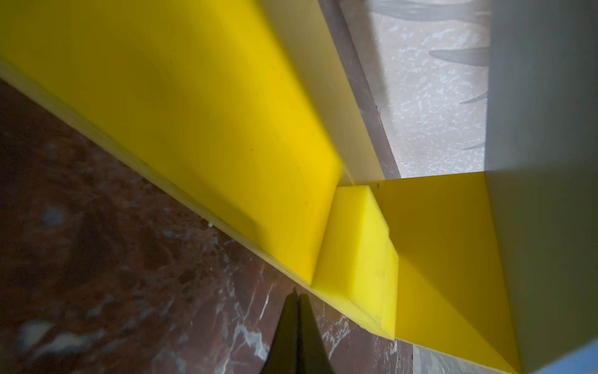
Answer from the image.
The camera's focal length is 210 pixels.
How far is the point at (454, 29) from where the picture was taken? 291 mm
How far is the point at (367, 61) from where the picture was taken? 345 mm
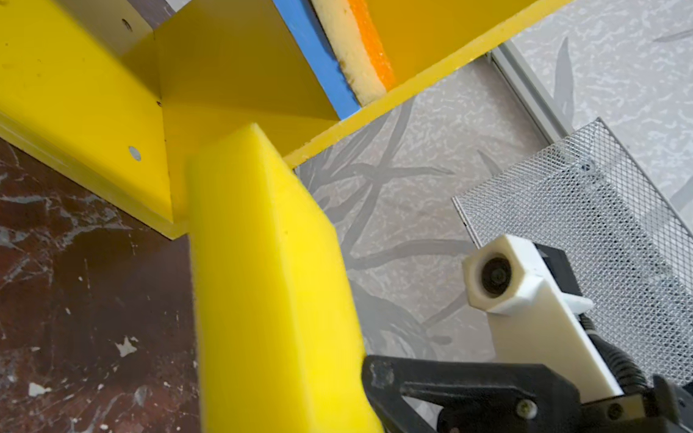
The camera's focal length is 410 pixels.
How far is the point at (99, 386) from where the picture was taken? 161 mm
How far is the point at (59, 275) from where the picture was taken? 168 mm
